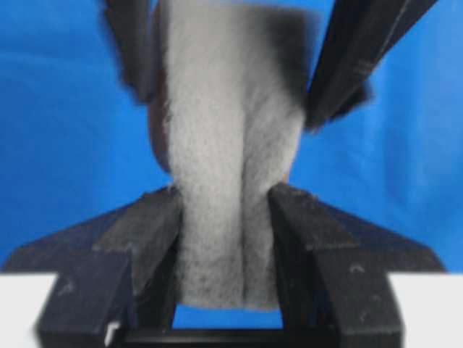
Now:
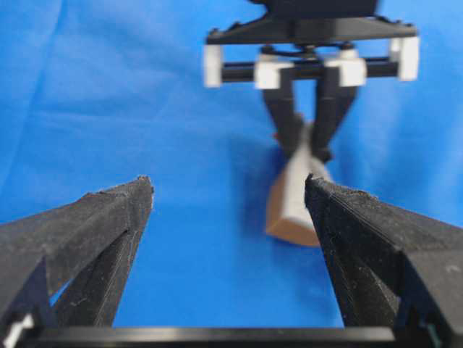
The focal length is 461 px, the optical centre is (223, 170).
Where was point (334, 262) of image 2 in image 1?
on the gripper
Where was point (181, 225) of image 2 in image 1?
hidden
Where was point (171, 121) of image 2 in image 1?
hidden
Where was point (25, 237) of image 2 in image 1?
on the gripper
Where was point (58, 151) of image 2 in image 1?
[14, 125]
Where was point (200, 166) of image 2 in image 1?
hidden
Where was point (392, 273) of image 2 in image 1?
on the gripper
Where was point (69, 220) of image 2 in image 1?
on the gripper
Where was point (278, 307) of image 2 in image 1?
out of view
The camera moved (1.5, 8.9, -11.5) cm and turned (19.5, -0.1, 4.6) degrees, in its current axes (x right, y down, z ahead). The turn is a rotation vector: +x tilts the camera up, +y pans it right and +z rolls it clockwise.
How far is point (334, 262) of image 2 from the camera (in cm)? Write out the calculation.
Match in image 1: it moves with the camera, so can't triangulate
Depth by eye: about 13.7 cm
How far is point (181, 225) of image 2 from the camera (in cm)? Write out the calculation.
Match in image 1: hidden, so can't triangulate
Depth by eye: about 34.9 cm
